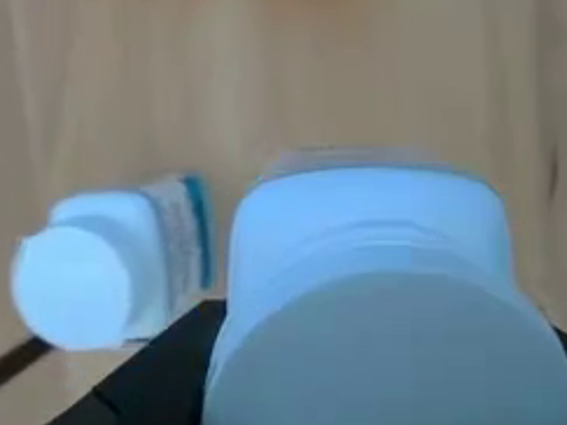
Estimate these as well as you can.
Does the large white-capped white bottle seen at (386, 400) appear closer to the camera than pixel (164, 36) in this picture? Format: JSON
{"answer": true}
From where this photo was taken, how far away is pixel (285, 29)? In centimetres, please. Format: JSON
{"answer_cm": 28.1}
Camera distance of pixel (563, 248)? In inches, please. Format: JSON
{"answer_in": 12.6}
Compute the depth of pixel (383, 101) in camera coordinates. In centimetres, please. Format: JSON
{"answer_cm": 27.9}
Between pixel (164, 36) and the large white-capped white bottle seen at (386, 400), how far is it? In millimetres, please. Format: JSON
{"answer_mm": 243}
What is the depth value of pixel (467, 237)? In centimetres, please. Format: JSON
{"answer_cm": 9.0}
